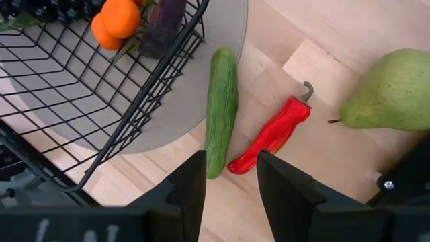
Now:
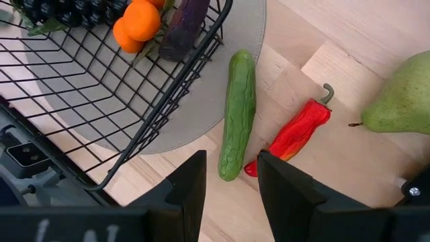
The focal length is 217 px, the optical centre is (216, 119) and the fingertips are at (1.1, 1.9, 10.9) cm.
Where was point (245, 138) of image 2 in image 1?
[227, 136]
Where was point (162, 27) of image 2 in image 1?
[143, 23]
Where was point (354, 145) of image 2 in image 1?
[333, 141]
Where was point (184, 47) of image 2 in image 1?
[164, 44]
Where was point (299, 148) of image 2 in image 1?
[281, 145]
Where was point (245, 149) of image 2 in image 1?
[228, 147]
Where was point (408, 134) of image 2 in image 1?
[383, 129]
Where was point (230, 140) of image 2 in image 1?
[213, 138]
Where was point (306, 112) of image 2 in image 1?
[287, 110]
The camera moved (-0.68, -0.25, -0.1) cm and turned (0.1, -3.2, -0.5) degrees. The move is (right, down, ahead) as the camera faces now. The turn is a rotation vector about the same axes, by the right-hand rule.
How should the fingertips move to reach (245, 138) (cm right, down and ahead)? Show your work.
Same point in image 1: (227, 136)
Lens distortion: small
With the camera's turn undone = (227, 136) rotated by (-0.1, 3.2, 0.5) degrees = (239, 137)
Shift in x = 239 - 245 = -6 px, too small to triangulate
Estimated depth: about 26.3 cm
Right of the camera = (x - centre x) * depth / focal length = (245 - 216) * 26.3 / 217 = 3.5 cm
Down from the camera = (y - centre y) * depth / focal length = (138 - 119) * 26.3 / 217 = 2.3 cm
From the fingertips = (right, down, depth) - fingertips = (3.5, 2.3, 26.3) - (1.1, 1.9, 10.9) = (2.4, 0.4, 15.4) cm
Between the fingers? no
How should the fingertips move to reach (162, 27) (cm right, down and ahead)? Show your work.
Same point in image 1: (143, 23)
Lens distortion: small
With the camera's turn undone = (143, 23) rotated by (-0.1, 3.2, 0.5) degrees = (157, 24)
Shift in x = 157 - 162 = -5 px, too small to triangulate
Estimated depth: about 28.7 cm
Right of the camera: about -7.2 cm
Down from the camera: about -12.4 cm
From the fingertips = (right, down, depth) - fingertips = (-7.2, -12.4, 28.7) - (1.1, 1.9, 10.9) = (-8.3, -14.3, 17.8) cm
Between the fingers? no
